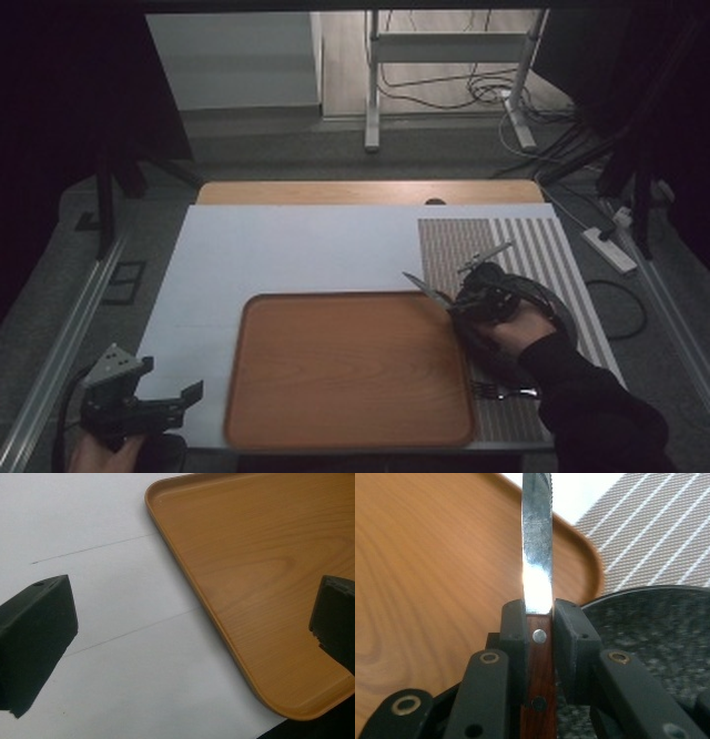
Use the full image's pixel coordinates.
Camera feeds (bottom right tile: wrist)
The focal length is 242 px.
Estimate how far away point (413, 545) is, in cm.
16.9
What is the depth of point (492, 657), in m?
0.072
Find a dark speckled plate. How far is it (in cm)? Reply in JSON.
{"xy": [670, 634], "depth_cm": 12.5}
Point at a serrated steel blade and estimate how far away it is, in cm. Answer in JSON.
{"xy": [537, 539], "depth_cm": 9.8}
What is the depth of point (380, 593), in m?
0.163
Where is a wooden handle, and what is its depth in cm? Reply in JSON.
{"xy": [537, 656], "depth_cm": 8.9}
